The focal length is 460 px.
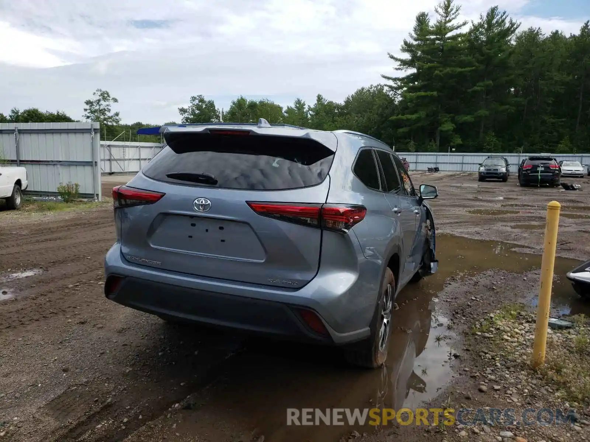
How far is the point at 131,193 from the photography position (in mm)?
3244

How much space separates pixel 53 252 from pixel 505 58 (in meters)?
56.4

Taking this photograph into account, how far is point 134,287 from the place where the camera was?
3.20 m

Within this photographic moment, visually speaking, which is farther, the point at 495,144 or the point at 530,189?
the point at 495,144

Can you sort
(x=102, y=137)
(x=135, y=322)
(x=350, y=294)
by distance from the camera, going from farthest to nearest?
1. (x=102, y=137)
2. (x=135, y=322)
3. (x=350, y=294)

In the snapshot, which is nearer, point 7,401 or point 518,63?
point 7,401

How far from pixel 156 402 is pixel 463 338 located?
2.88 m

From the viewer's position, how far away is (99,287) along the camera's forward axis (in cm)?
570

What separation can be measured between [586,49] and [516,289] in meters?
60.1

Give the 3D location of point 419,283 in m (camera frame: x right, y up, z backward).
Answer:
(1.69, -0.85, -6.24)

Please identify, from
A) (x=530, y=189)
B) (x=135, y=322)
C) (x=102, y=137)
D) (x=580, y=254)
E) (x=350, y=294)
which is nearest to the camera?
(x=350, y=294)

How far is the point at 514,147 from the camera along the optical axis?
5609 cm

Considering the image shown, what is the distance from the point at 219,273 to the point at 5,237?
25.4 ft

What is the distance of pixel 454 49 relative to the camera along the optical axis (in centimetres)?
5347

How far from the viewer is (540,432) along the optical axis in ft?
9.55

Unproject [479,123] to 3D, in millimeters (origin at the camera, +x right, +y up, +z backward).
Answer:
(22640, 12034, -56625)

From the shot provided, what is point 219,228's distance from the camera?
9.75ft

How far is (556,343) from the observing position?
13.7 feet

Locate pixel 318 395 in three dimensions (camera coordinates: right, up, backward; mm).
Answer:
(171, -1258, -3312)

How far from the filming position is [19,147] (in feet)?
50.0

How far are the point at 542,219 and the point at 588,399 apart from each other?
394 inches

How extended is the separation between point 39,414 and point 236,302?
4.86 feet

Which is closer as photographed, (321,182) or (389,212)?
(321,182)
